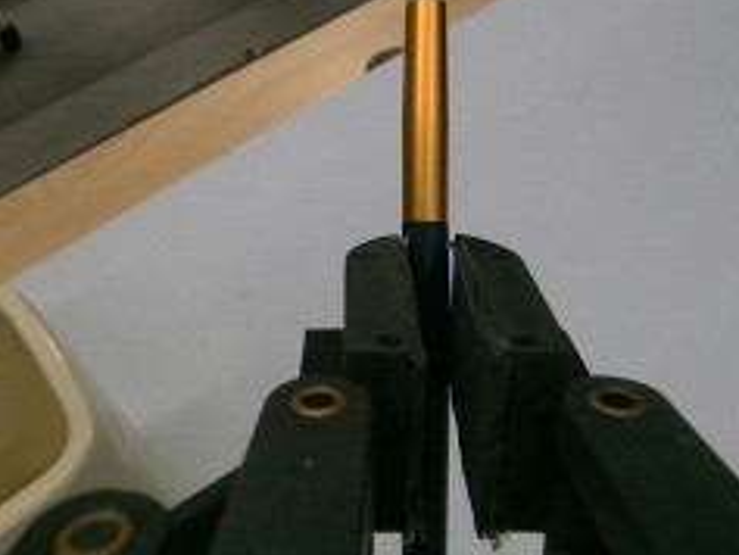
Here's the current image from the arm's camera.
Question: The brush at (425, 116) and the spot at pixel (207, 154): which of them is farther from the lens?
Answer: the spot at pixel (207, 154)

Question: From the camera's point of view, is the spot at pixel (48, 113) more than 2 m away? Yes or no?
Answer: no

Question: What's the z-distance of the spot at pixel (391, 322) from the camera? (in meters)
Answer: 0.080 m

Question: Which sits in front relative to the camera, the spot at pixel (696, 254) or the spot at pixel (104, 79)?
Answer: the spot at pixel (696, 254)

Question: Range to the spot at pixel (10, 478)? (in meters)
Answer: 0.246 m

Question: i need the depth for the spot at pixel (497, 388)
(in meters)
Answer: 0.077 m

